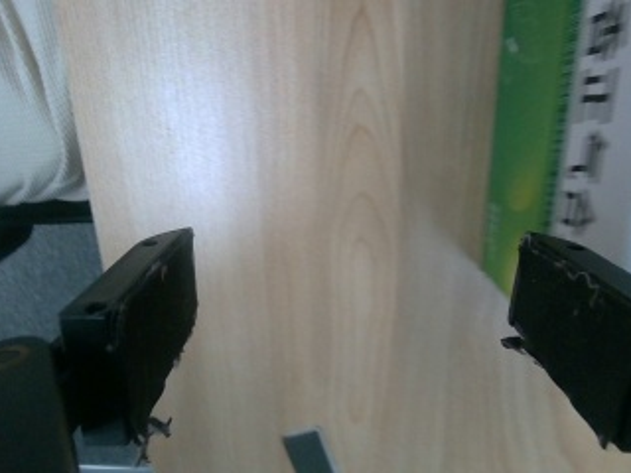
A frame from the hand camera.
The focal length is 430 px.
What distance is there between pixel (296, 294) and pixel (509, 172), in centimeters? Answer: Just about 10.7 centimeters.
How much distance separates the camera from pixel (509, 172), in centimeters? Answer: The camera is 16.8 centimeters from pixel (509, 172).
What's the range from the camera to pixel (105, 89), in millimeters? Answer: The camera is 179 millimeters from pixel (105, 89).
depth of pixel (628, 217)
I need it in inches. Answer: Approximately 4.1 inches.
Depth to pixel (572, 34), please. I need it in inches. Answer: Somewhere near 4.9 inches.
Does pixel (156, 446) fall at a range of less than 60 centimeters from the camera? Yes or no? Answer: Yes
